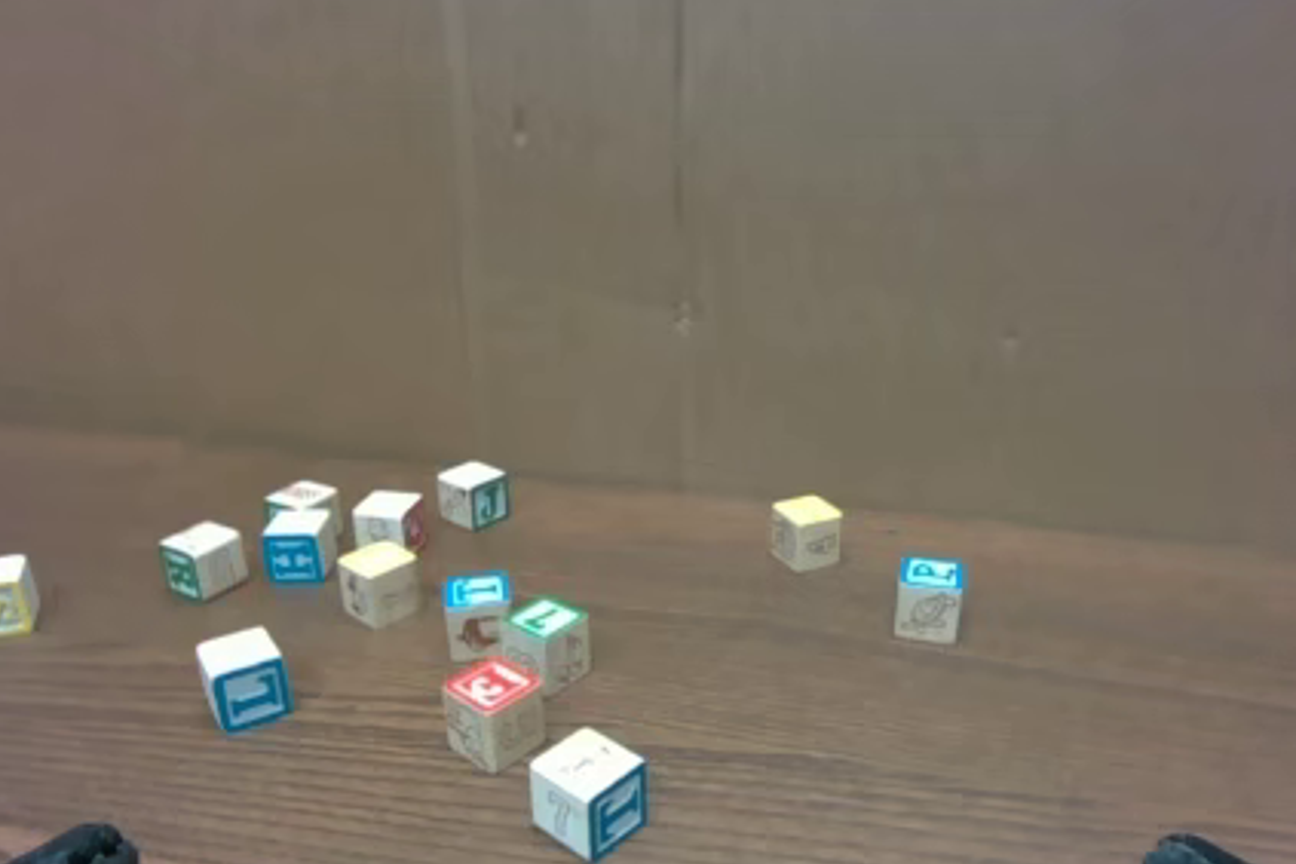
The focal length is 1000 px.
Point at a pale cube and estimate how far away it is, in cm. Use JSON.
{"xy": [243, 669], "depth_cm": 41.8}
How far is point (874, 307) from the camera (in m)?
0.579
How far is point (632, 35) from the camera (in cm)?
55.7
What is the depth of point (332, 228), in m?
0.663
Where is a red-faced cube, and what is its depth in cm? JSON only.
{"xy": [494, 700], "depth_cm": 39.4}
